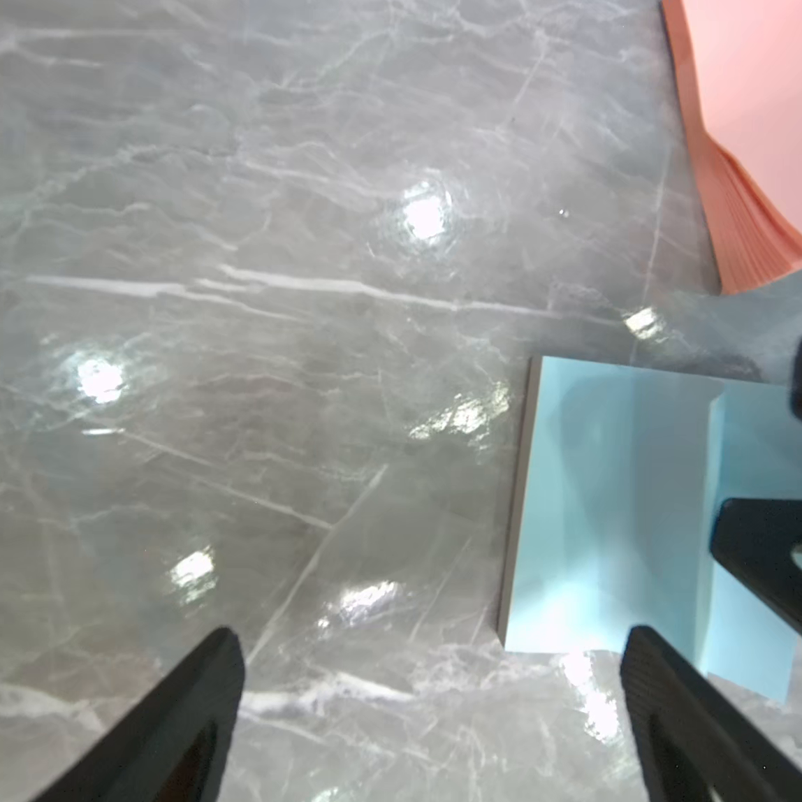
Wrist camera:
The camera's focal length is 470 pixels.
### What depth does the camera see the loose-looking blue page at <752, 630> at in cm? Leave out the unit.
12.4

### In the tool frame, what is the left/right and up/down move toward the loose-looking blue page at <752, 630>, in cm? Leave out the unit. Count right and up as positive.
[8.4, -2.2]

